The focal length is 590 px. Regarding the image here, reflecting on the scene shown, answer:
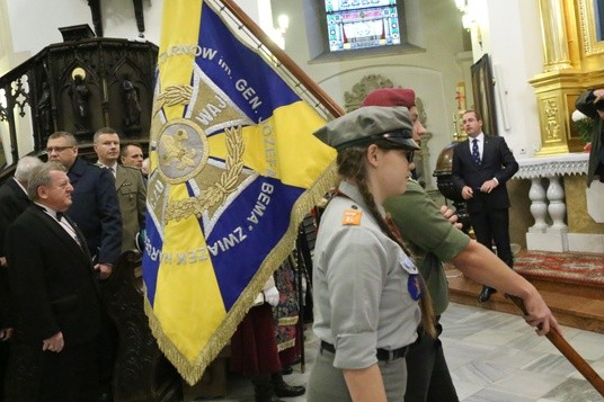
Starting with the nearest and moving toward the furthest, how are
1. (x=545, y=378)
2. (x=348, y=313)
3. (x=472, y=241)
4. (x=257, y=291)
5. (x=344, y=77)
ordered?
1. (x=348, y=313)
2. (x=472, y=241)
3. (x=257, y=291)
4. (x=545, y=378)
5. (x=344, y=77)

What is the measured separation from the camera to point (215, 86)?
2712 mm

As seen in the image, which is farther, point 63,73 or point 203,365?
point 63,73

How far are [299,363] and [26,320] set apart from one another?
1.94 meters

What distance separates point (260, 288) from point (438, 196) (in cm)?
1046

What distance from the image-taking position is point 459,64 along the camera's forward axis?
12.6 metres

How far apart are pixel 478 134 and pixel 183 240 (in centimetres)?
318

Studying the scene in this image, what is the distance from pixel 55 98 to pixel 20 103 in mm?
665

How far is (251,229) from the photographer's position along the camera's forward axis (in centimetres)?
259

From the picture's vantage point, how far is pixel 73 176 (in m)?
3.95

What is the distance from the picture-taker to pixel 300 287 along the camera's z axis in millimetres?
3759

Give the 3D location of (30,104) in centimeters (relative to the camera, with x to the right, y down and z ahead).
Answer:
(-297, -107, 663)

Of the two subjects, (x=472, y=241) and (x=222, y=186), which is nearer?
(x=472, y=241)

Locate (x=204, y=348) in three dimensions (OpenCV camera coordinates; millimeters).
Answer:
(-417, 633, 2611)

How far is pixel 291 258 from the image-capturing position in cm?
359

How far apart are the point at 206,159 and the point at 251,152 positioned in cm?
20

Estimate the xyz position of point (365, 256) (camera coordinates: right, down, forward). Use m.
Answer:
(0.13, 0.12, 1.25)

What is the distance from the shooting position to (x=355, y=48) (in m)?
13.1

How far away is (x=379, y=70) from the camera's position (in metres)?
12.8

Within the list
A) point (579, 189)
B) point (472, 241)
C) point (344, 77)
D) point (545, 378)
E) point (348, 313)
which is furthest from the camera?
point (344, 77)

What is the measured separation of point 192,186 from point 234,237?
31 cm

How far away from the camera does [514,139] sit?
275 inches
